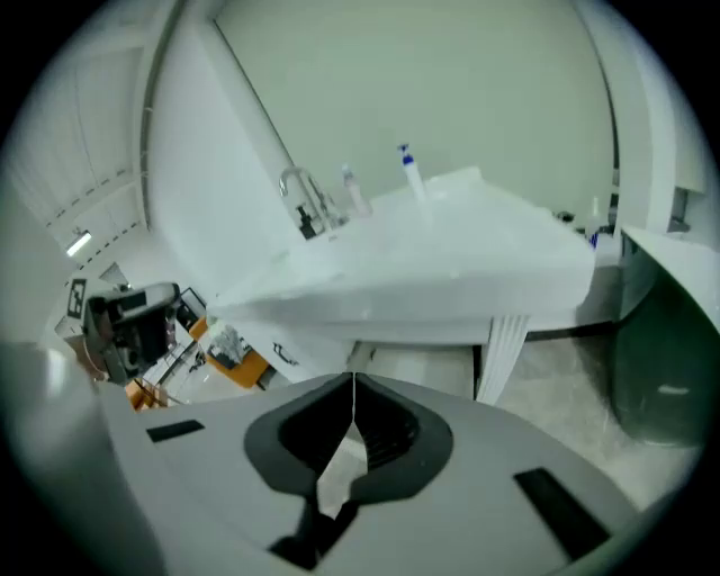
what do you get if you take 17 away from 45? 28
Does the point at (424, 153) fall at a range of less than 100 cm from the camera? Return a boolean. True
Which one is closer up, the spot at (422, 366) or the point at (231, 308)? The spot at (422, 366).
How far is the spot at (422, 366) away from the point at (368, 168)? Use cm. 78.7 cm.
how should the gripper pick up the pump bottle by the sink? grip the body gently, avoiding the pump
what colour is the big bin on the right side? the bin is dark green.
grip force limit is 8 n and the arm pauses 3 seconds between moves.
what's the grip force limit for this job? the grip force limit is 8 n.
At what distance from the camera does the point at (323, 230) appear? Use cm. 67.8 cm.
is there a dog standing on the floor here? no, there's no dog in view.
